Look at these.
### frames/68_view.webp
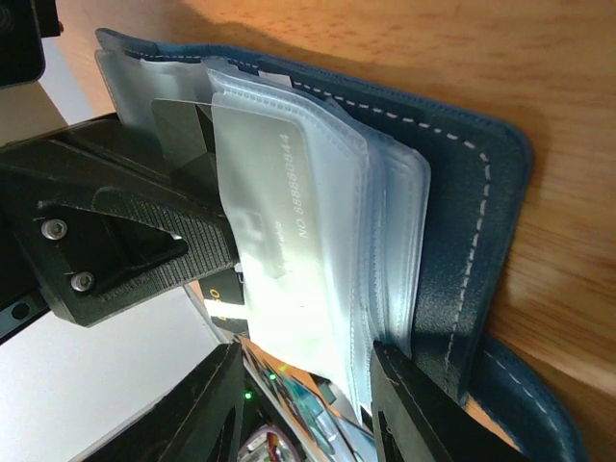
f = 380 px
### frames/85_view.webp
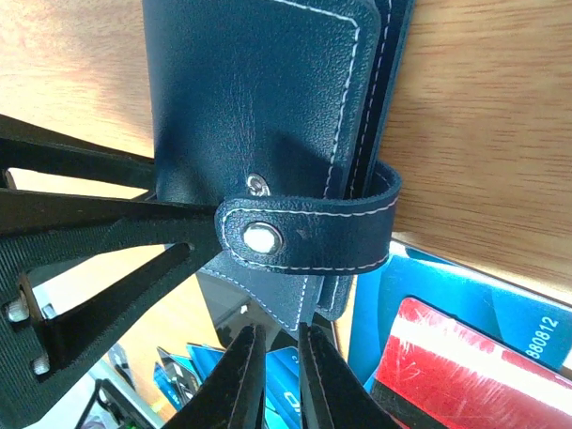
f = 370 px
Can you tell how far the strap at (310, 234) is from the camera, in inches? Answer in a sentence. The distance from the camera to the strap at (310, 234) is 3.2 inches.
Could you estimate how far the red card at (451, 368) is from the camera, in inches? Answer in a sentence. The camera sees the red card at (451, 368) at a depth of 4.2 inches.
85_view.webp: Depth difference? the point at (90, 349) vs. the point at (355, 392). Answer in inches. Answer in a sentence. Relative to the camera, the point at (90, 349) is deeper than the point at (355, 392) by 1.6 inches.
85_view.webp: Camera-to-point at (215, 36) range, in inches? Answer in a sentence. From where the picture was taken, the point at (215, 36) is about 3.4 inches away.
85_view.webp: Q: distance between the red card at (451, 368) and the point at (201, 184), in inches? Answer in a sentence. Measured in 3D, the distance from the red card at (451, 368) to the point at (201, 184) is 3.7 inches.
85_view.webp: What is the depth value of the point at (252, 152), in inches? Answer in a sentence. From where the picture was taken, the point at (252, 152) is about 3.8 inches away.
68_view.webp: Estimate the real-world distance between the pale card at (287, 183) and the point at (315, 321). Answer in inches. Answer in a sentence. The distance from the pale card at (287, 183) to the point at (315, 321) is 1.7 inches.
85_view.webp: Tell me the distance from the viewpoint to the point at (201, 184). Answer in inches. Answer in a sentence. The camera sees the point at (201, 184) at a depth of 4.7 inches.
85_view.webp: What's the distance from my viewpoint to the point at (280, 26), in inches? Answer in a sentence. The depth at the point at (280, 26) is 2.9 inches.
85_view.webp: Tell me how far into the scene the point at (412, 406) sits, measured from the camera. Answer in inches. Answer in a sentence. Looking through the camera, the point at (412, 406) is about 4.8 inches away.
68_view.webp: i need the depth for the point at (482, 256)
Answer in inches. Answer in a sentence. The point at (482, 256) is at a depth of 2.4 inches.
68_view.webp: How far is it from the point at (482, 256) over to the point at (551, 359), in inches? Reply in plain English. Straight-line distance, the point at (482, 256) to the point at (551, 359): 0.8 inches.
